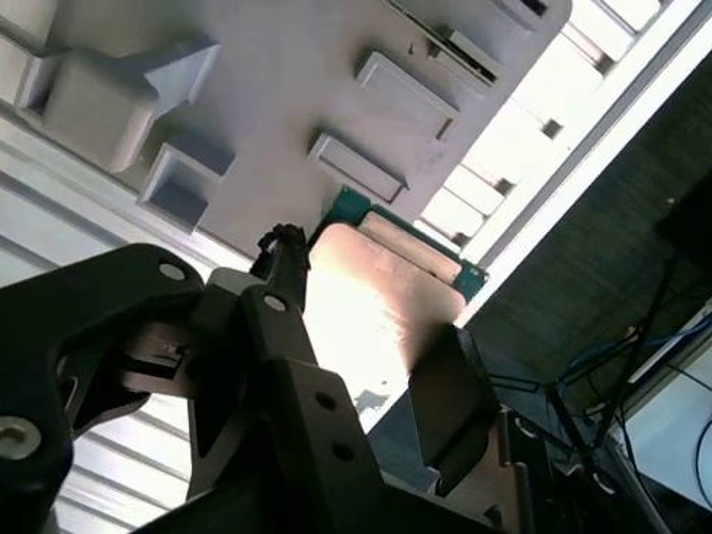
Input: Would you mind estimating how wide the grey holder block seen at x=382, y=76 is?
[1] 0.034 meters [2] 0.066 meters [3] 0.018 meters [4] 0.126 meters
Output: [3]
